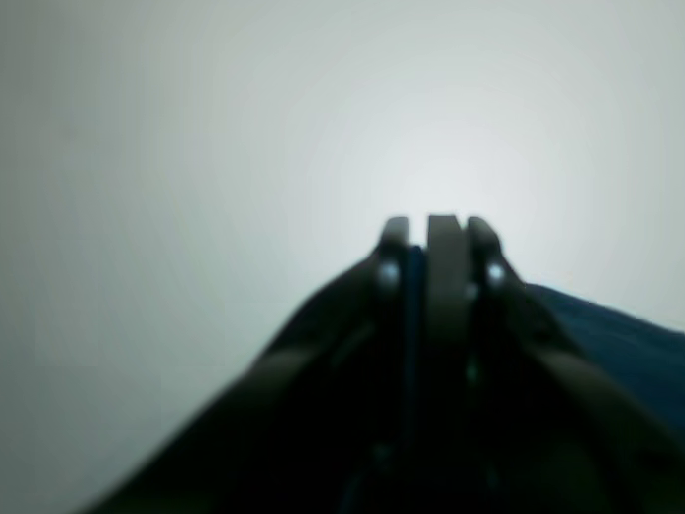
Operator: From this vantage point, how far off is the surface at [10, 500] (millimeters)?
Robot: 185 mm
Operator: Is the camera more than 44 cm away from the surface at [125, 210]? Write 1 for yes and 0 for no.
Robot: 0
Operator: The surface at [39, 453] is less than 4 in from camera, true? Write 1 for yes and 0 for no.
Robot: 0
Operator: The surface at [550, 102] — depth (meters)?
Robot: 0.219 m
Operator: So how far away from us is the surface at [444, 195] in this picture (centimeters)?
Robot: 20.8 cm
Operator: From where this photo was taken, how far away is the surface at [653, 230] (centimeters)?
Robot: 18.9 cm
